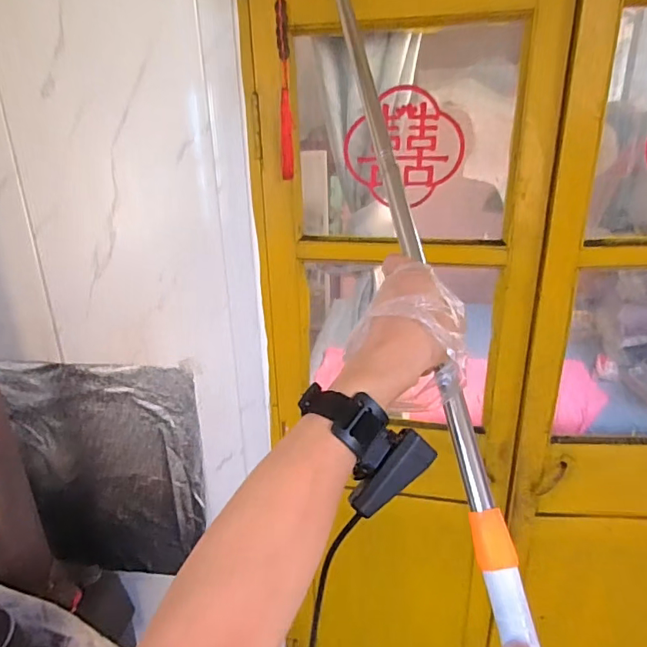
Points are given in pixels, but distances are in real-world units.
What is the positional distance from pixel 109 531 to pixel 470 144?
1.775 m

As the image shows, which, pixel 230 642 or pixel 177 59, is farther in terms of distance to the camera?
pixel 177 59

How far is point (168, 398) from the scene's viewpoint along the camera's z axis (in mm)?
1100

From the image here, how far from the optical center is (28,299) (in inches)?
41.87

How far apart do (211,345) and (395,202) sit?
648 mm

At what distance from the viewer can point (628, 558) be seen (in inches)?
46.55

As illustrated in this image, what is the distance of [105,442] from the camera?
1180mm

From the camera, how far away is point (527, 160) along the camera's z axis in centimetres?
78.2

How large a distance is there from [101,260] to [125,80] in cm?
34.7

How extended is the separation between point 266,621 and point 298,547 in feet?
0.139

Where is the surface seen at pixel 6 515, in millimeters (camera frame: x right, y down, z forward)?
(-680, 413, 1039)

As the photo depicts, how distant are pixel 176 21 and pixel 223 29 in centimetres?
8.5

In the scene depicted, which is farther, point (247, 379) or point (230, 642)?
point (247, 379)

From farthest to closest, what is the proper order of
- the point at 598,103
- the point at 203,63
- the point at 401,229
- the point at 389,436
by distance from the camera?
1. the point at 203,63
2. the point at 598,103
3. the point at 401,229
4. the point at 389,436

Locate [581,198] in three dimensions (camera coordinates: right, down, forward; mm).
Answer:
(407, -198, 778)

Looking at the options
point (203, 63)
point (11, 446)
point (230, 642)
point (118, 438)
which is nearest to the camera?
point (230, 642)

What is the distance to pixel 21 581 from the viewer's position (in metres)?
1.085

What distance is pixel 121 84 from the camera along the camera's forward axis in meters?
0.866

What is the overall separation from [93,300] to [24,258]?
0.171 m

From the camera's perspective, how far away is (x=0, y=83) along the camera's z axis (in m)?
0.899

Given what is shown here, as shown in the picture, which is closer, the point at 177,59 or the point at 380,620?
the point at 177,59

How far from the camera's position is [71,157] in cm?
92.6

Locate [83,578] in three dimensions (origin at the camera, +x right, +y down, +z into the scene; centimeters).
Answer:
(-56.2, 59.7, 113.6)
